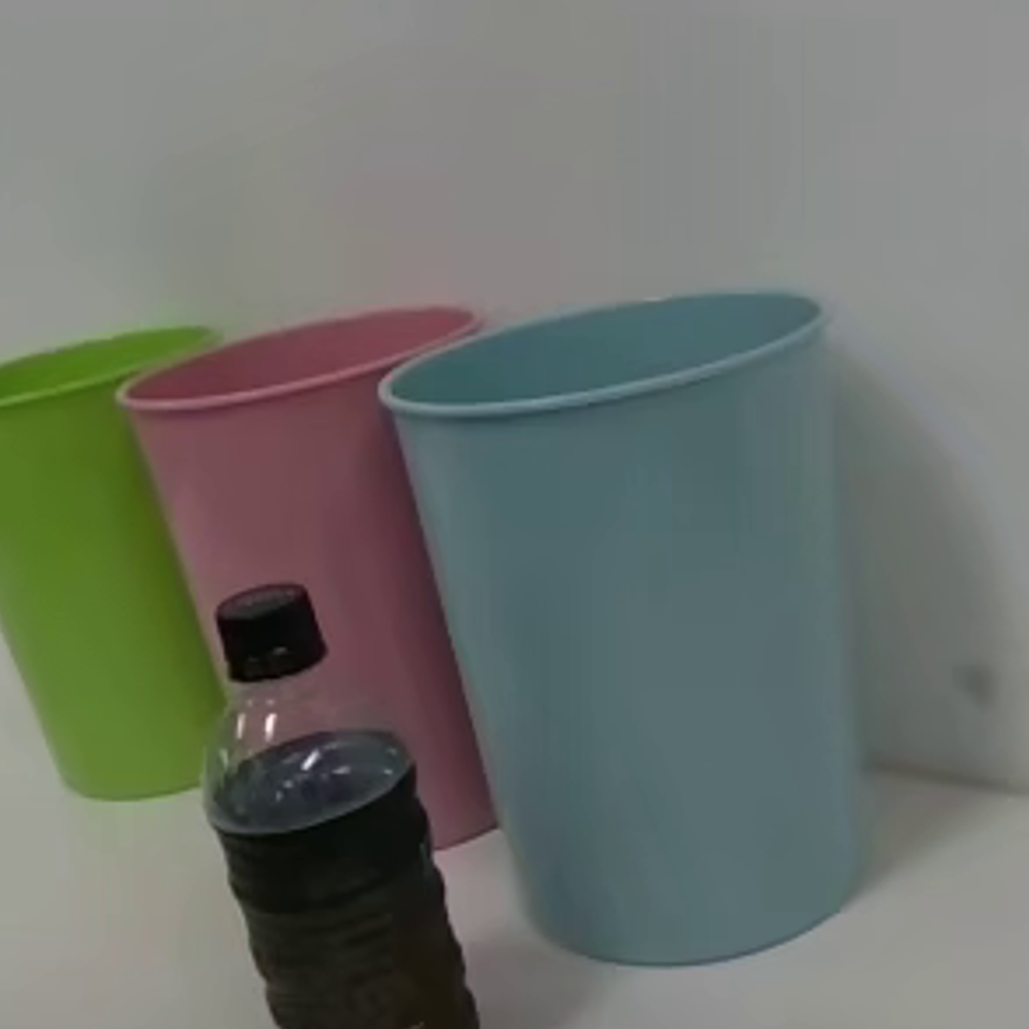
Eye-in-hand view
Query: how wide the black cap @ (278, 631) is? A rough figure will do.
Result: My estimate is 3 cm.
Query: How much is the distance from the black cap @ (278, 631) to the bottle @ (323, 834)? A rough figure will do.
Result: About 6 cm, straight-line.
